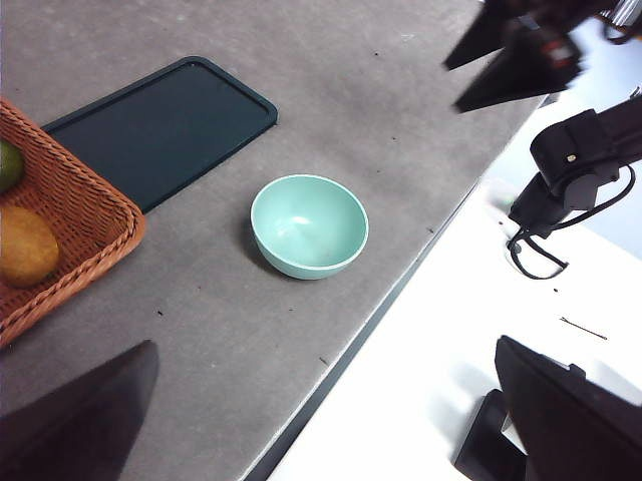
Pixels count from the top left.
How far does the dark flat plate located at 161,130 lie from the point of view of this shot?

21.8 inches.

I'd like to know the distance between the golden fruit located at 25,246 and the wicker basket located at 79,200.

2.8 inches.

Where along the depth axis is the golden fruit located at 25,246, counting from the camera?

14.8 inches.

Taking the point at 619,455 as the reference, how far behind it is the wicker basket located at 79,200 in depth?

13.9 inches.

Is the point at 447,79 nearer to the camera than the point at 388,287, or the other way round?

The point at 388,287.

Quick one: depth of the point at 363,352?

17.5 inches.

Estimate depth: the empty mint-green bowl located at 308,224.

20.4 inches.

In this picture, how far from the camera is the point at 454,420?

16.6 inches.

